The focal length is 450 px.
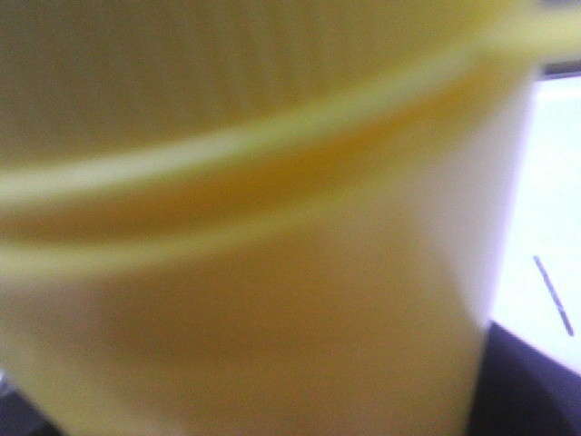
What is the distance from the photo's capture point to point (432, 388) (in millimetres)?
123

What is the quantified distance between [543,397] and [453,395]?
3.1 cm

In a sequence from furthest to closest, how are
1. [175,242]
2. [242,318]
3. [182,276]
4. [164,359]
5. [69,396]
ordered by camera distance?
[175,242] > [182,276] > [242,318] > [164,359] > [69,396]

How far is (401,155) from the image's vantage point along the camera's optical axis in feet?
0.83

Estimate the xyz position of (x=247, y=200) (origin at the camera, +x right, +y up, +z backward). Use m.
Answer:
(-0.023, 0.004, -0.254)

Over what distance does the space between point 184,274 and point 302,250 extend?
59mm

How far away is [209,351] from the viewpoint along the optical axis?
6.25 inches

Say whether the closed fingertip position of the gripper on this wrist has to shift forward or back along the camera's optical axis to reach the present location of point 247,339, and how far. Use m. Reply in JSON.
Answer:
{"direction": "forward", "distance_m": 0.044}

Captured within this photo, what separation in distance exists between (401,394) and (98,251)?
18.7 centimetres

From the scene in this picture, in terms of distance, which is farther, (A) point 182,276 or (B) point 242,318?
(A) point 182,276

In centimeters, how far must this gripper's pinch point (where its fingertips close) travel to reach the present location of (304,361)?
3.7

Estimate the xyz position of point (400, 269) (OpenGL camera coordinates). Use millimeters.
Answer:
(49, -27, -195)

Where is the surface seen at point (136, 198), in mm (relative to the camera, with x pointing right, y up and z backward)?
(-91, 6, -271)

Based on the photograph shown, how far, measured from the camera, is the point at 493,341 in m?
0.09

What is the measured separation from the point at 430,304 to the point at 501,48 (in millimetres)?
199

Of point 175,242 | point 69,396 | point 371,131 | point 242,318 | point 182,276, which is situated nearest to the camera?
point 69,396

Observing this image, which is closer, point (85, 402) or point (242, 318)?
point (85, 402)

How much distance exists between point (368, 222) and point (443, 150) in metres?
0.07

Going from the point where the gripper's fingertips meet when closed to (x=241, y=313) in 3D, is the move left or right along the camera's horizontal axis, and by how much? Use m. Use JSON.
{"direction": "left", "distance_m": 0.021}

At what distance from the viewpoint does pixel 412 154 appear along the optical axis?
25.1 cm

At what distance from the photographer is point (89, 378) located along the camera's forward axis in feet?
0.26

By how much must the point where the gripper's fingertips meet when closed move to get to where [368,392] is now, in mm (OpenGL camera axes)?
(20, -21, -13)

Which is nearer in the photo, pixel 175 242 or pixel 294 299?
pixel 294 299

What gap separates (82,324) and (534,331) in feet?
0.63

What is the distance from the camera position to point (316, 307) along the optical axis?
6.75 inches

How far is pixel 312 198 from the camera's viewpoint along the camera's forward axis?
0.24 m

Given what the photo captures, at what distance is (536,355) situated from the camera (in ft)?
0.27
